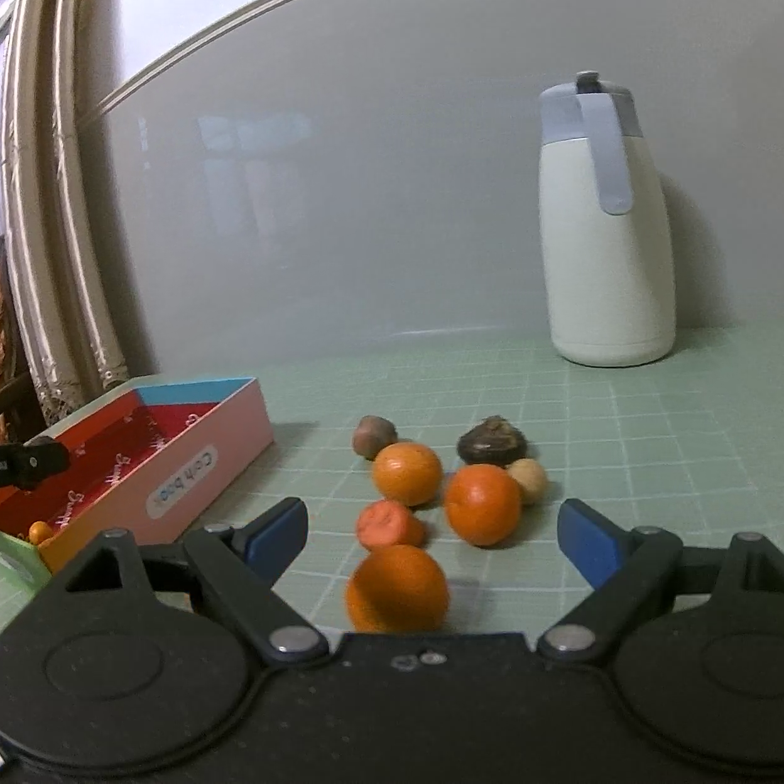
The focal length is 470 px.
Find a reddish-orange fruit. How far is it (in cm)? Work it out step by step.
Location: (482, 493)
Endpoints: (482, 464), (482, 546)
Size in the image = 546 - 464 = 82 px
Actual size ≈ 3.9 cm
Distance = focal length · actual size / size in the image = 470 · 3.9 / 82 = 22.4 cm
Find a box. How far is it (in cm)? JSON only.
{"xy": [178, 456], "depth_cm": 26.7}
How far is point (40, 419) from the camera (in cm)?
69.3
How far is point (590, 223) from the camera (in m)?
0.36
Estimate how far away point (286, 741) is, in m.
0.04
